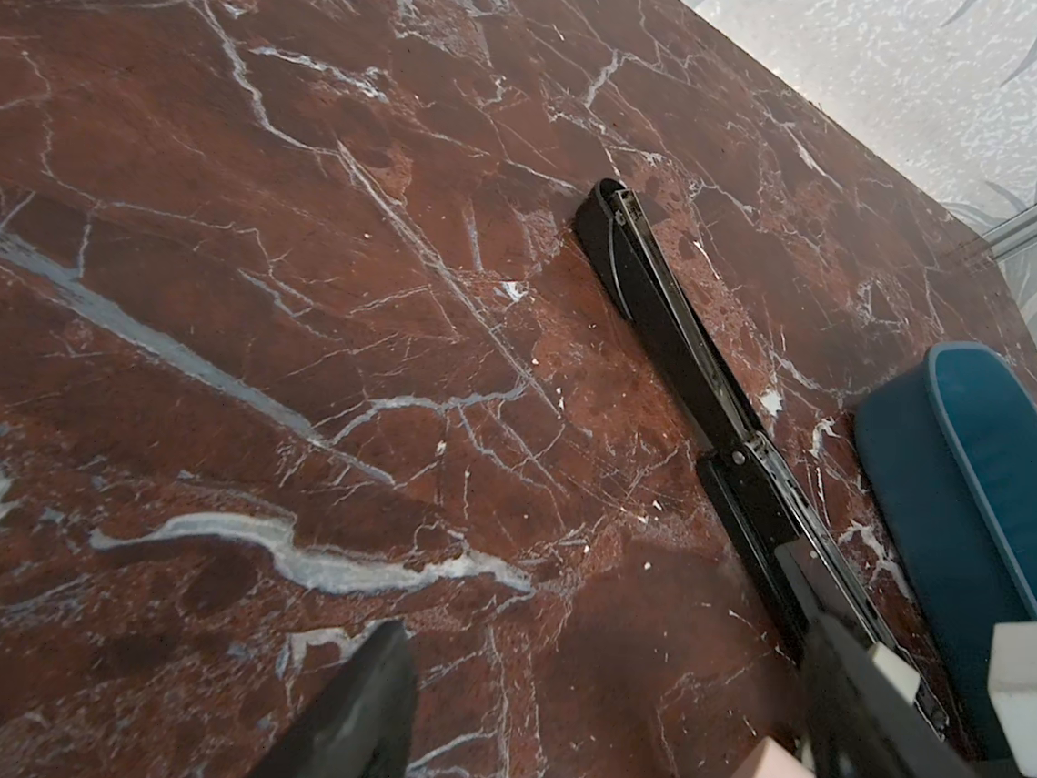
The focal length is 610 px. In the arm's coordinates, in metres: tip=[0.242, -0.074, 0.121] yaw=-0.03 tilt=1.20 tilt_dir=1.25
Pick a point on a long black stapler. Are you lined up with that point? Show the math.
Long black stapler: pixel (672, 336)
Where the gripper would land if it went straight down: (348, 721)
Gap right in the image ≈ 0.113 m
Gap up in the image ≈ 0.150 m
Image right, in the arm's axes = (cos(yaw), sin(yaw)) = (cos(-0.03), sin(-0.03)) = (1.000, -0.030)
Image up, in the arm's axes = (-sin(yaw), cos(yaw)) = (0.030, 1.000)
Move = gap right × image right + gap up × image up = 0.113 × (1.000, -0.030) + 0.150 × (0.030, 1.000) = (0.118, 0.147) m
Goal = tip + move = (0.242, -0.074) + (0.118, 0.147) = (0.360, 0.073) m
Length of the move = √(0.118² + 0.147²) = 0.189 m
Lined up (within 0.02 m)? 0.189 ≥ 0.02, so no
